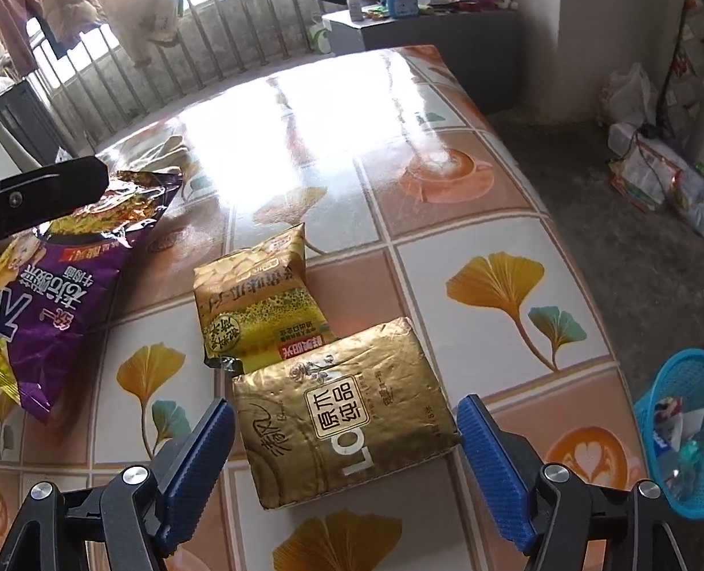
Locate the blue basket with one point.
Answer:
[696, 433]

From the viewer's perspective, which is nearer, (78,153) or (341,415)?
(341,415)

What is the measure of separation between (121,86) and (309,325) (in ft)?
8.283

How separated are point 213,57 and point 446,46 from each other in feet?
5.406

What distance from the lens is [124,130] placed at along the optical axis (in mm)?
1866

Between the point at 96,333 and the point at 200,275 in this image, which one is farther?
the point at 96,333

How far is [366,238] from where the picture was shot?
0.208 metres

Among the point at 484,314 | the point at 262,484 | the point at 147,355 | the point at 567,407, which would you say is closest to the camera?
the point at 262,484

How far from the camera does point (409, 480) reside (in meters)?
0.129

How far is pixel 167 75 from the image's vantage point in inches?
69.34

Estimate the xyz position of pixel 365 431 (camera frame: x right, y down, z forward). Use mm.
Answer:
(5, 49, 111)

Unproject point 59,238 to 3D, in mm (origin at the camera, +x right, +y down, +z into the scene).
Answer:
(-199, -38, 178)

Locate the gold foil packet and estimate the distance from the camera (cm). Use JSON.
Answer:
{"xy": [341, 413], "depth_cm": 11.5}

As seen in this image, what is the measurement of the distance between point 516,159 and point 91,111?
2.537 meters

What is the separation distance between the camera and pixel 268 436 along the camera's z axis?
0.113m

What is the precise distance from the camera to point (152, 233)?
26.1cm

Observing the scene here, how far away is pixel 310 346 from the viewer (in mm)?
153

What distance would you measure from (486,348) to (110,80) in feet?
8.517

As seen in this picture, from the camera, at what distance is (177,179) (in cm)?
26.3
